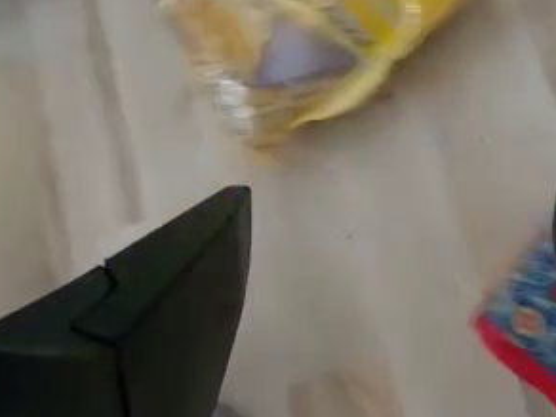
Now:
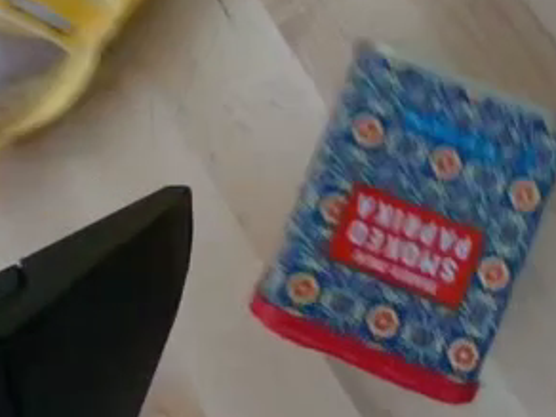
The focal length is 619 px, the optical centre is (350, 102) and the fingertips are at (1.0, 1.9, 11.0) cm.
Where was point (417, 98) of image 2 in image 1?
out of view
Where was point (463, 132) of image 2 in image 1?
out of view
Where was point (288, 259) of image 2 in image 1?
[520, 292]
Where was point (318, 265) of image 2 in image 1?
[548, 305]
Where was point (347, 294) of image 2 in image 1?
out of view
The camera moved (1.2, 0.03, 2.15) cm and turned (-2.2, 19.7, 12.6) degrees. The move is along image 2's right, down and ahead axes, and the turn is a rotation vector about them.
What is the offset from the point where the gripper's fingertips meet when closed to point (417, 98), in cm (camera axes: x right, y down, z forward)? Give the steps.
Same point in image 1: out of view, so can't triangulate
Depth by eye: about 16.4 cm
Right of the camera = (x - centre x) * depth / focal length = (417 - 350) * 16.4 / 619 = 1.8 cm
Down from the camera = (y - centre y) * depth / focal length = (98 - 102) * 16.4 / 619 = -0.1 cm
From the fingertips = (right, down, depth) - fingertips = (1.8, -0.1, 16.4) - (1.0, 1.9, 11.0) = (0.8, -2.0, 5.4) cm
Between the fingers? no
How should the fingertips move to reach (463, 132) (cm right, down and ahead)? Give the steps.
Same point in image 1: out of view, so can't triangulate
Depth by eye: about 16.3 cm
Right of the camera = (x - centre x) * depth / focal length = (463 - 350) * 16.3 / 619 = 3.0 cm
Down from the camera = (y - centre y) * depth / focal length = (132 - 102) * 16.3 / 619 = 0.8 cm
From the fingertips = (right, down, depth) - fingertips = (3.0, 0.8, 16.3) - (1.0, 1.9, 11.0) = (2.0, -1.1, 5.3) cm
Between the fingers? no
